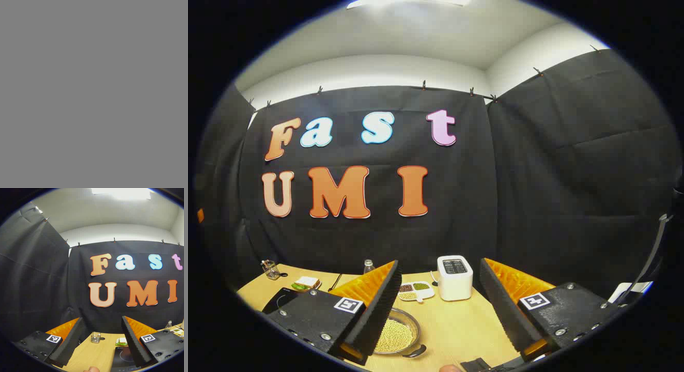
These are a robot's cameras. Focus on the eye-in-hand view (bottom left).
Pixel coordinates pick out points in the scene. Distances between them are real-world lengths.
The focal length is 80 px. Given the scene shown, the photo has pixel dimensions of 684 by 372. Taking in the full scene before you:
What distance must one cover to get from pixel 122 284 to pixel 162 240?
1.152 metres

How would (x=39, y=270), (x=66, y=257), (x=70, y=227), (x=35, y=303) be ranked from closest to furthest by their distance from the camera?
(x=35, y=303)
(x=39, y=270)
(x=66, y=257)
(x=70, y=227)

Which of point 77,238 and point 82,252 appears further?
point 77,238

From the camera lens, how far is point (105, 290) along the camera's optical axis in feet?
2.968

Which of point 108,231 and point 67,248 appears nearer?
point 67,248

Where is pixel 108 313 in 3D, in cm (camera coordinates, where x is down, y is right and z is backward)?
(42.2, 17.5, -81.9)

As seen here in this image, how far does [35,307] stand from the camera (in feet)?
1.553

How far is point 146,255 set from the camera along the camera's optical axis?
2.826 feet

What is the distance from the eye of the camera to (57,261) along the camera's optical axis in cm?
89.3

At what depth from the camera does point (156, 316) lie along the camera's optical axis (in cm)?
61.7

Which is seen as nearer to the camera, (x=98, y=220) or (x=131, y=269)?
(x=131, y=269)

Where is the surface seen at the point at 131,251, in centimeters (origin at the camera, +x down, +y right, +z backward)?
(-44.5, 53.8, -96.2)

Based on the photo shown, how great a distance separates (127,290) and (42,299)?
836 millimetres

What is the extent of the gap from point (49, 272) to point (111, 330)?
99.8 cm

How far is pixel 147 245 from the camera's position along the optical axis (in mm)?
908

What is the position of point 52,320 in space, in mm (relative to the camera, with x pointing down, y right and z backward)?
(414, -373, -595)

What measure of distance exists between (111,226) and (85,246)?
193.1 centimetres

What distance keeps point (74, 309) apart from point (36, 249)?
2.763ft

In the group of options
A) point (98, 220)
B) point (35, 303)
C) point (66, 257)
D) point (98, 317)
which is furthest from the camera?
point (98, 220)

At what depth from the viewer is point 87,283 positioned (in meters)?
1.027

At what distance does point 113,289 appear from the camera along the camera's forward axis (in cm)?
87.2

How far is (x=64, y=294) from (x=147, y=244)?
55.02 inches

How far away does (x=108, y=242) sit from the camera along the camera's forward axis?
1180 millimetres
